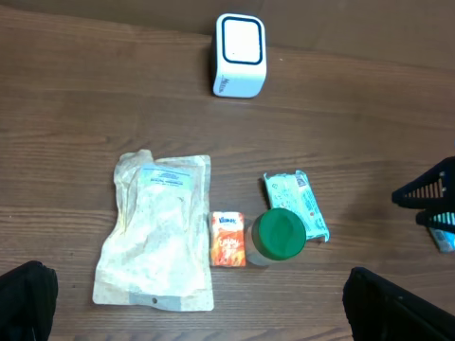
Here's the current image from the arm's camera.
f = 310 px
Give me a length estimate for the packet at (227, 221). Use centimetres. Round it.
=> 7cm
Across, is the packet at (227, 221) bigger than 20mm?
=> Yes
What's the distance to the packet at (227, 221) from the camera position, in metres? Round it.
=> 0.44m
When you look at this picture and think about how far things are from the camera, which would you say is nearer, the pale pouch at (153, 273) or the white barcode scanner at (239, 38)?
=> The pale pouch
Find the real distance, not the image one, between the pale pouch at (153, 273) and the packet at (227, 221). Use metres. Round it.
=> 0.12m
